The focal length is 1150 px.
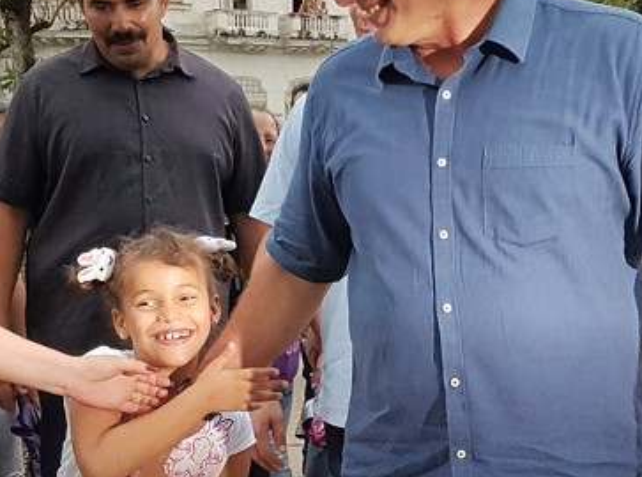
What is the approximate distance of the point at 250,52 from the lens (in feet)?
111

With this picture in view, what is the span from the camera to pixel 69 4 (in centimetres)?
767

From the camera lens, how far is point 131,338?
2.67 m

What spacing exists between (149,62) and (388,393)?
68.7 inches

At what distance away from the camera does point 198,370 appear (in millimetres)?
2512

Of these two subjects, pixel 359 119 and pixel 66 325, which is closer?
pixel 359 119

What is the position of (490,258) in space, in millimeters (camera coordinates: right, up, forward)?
(277, -34, 1927)

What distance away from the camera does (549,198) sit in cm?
193

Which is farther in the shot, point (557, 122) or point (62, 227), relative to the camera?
point (62, 227)

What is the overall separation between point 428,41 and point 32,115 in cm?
168

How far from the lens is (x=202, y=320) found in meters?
2.61

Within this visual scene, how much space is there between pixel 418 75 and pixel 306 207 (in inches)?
14.3

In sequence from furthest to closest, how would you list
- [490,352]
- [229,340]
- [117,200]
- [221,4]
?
[221,4]
[117,200]
[229,340]
[490,352]

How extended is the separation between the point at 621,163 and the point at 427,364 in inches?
18.3

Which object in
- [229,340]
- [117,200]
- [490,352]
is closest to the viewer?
[490,352]

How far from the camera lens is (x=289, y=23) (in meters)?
34.4

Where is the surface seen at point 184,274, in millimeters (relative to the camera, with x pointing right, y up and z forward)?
(-310, -82, 2596)

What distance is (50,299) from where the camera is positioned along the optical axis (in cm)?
340

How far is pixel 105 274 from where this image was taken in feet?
8.63

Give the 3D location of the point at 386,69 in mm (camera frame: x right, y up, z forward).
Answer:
(114, 300, 2080)

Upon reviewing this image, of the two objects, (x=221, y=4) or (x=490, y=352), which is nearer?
(x=490, y=352)

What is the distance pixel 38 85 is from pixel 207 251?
983 mm

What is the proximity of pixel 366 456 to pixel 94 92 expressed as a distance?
5.60 ft
